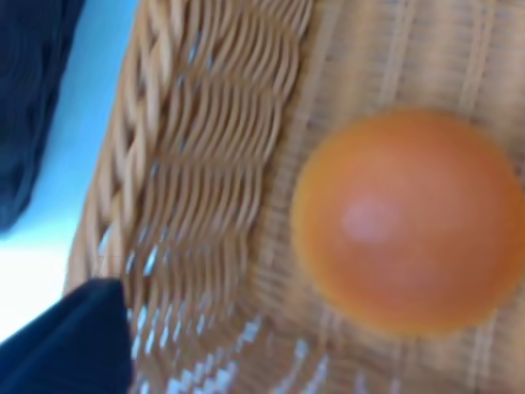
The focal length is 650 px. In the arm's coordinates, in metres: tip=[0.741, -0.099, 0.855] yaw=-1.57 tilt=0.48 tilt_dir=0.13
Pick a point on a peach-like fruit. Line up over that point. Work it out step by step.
Peach-like fruit: pixel (410, 222)
Going straight down, the gripper lands at: (361, 263)
Offset right in the image ≈ 0.013 m
Offset up in the image ≈ 0.012 m
Image right, in the arm's axes = (cos(yaw), sin(yaw)) = (cos(-1.57), sin(-1.57)) = (0.001, -1.000)
Image up, in the arm's axes = (-sin(yaw), cos(yaw)) = (1.000, 0.001)
Move = offset right × image right + offset up × image up = 0.013 × (0.001, -1.000) + 0.012 × (1.000, 0.001) = (0.012, -0.013) m
New position = tip + move = (0.741, -0.099) + (0.012, -0.013) = (0.753, -0.112) m
Distance to move = √(0.012² + (-0.013)²) = 0.018 m
Lined up before moving (within 0.02 m)? 0.018 < 0.02, so yes
